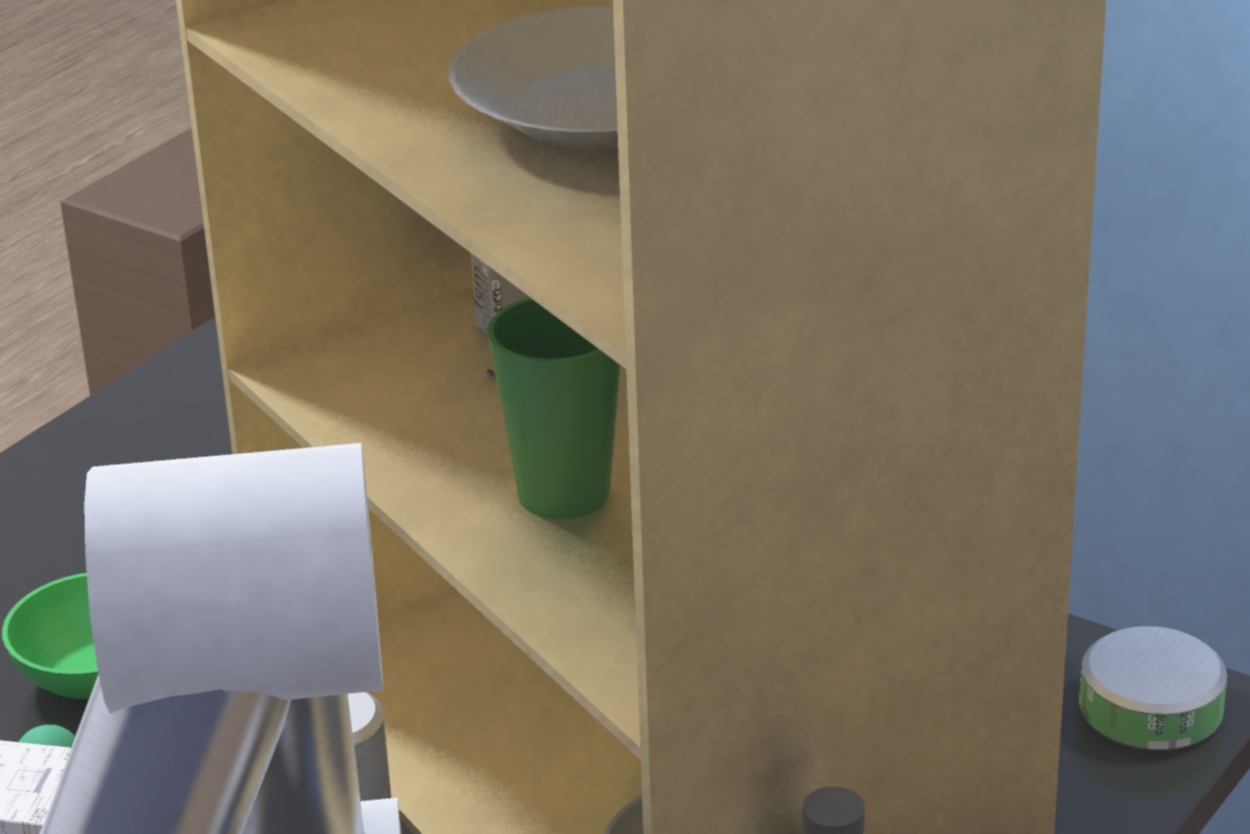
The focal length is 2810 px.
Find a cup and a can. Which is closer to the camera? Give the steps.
Cup: at (555, 410), depth: about 144.1 cm
Can: at (1152, 688), depth: about 164.8 cm
Depths: 144.1 < 164.8
Closer to the camera: cup
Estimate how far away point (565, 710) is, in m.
1.694
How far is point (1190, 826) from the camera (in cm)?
161.5
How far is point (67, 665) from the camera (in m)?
1.754
